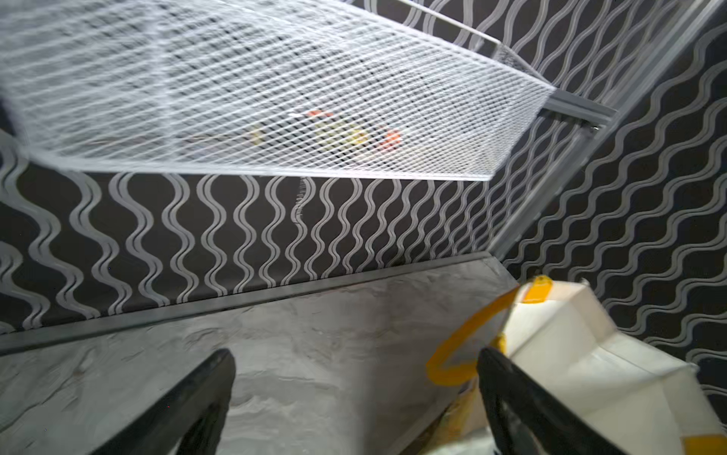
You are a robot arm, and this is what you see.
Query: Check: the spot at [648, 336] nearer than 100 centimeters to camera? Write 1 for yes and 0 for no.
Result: 1
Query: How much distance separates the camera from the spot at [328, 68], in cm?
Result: 15.3
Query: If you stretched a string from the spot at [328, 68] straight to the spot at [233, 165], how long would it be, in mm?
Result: 83
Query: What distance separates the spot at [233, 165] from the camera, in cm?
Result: 16.6
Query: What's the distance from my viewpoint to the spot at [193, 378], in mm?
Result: 72
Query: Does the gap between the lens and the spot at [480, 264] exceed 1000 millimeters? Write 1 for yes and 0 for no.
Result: 0
